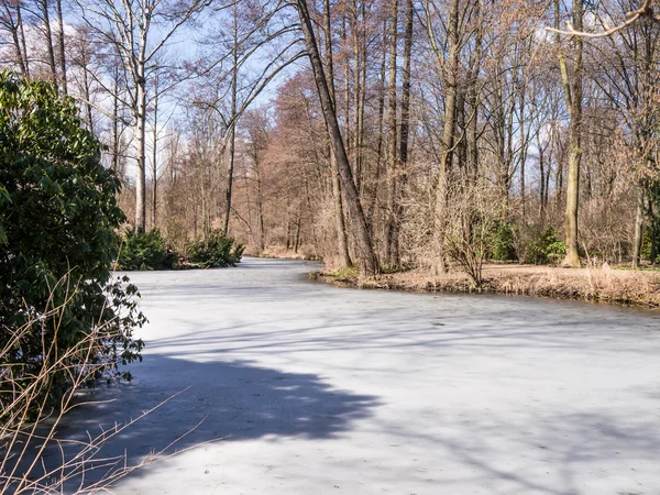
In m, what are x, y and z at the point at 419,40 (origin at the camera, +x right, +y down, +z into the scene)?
(2.78, -6.42, 17.55)

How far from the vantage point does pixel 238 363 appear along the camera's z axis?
5.52 metres

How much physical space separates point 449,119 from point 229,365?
35.8 ft

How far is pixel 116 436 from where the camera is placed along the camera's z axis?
11.7ft

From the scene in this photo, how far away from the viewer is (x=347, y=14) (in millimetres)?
17609

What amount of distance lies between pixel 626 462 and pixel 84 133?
159 inches

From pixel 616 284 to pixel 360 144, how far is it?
343 inches

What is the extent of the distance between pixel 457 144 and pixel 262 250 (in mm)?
27463

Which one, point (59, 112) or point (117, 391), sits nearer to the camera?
point (59, 112)

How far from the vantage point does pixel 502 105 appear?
25469 millimetres

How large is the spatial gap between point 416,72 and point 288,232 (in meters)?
22.8

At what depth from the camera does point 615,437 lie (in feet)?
11.9

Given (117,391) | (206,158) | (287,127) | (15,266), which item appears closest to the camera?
(15,266)

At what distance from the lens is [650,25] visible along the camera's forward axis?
17.5 meters

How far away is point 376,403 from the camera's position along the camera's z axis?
431cm

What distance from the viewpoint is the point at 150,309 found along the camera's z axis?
9188 mm

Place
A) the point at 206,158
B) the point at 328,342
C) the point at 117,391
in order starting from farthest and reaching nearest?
1. the point at 206,158
2. the point at 328,342
3. the point at 117,391

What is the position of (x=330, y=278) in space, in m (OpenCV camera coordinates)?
(0.02, 0.87, 15.74)

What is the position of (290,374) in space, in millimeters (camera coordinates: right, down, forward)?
(-351, 1142, 5094)

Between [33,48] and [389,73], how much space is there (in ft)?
42.7

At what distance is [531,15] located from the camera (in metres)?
9.38

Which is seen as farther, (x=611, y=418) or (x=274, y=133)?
(x=274, y=133)

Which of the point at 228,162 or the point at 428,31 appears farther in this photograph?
the point at 228,162
